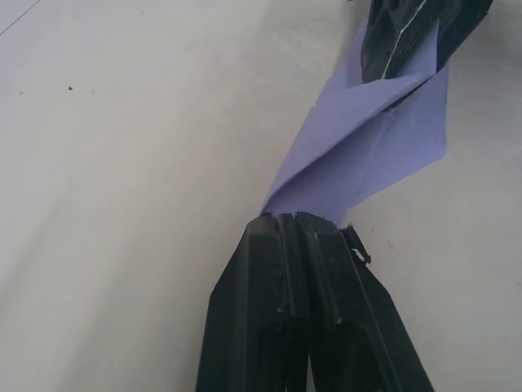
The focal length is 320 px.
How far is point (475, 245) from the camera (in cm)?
10.1
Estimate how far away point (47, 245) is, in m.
0.119
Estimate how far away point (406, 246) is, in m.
0.102
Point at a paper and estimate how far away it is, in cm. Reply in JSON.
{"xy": [339, 135], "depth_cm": 10.8}
